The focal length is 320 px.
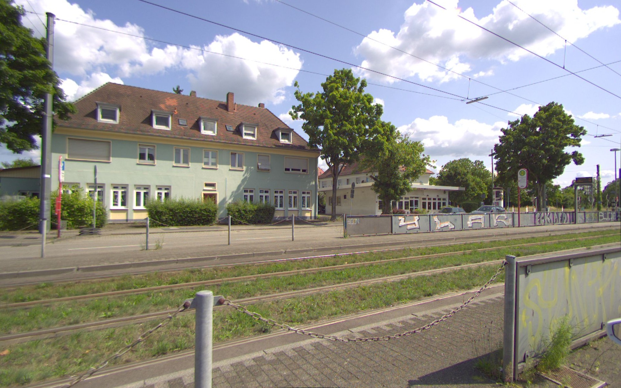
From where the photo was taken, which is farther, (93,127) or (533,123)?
(533,123)

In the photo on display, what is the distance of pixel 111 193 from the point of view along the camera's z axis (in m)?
22.4

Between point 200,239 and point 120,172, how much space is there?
12.5 m

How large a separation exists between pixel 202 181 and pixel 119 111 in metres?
7.86

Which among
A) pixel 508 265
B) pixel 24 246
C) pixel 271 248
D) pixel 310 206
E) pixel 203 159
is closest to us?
pixel 508 265

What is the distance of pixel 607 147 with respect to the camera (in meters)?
62.6

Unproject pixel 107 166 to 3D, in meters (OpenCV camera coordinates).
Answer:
(-14.29, -1.98, 22.12)

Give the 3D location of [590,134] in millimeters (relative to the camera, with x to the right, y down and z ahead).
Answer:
(33639, -7190, 38579)

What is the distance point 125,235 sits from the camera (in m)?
15.6

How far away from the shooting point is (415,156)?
34.1m

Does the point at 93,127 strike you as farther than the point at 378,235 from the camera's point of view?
Yes

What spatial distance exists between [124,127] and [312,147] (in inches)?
600

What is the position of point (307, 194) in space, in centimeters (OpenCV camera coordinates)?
(-55, -16, 3025)

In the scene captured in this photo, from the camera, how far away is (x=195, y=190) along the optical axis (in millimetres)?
25057

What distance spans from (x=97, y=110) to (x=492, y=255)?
25.6 meters

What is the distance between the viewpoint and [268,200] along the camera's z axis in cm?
2541

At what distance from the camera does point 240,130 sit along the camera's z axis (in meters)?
28.0

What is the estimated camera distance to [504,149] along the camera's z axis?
40.6 metres

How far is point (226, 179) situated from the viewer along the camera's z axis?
86.2ft

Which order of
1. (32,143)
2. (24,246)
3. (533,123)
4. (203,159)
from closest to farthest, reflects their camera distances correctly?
(24,246)
(32,143)
(203,159)
(533,123)

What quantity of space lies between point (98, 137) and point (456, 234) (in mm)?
23122

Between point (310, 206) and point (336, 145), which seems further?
point (310, 206)

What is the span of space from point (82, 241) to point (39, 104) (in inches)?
327
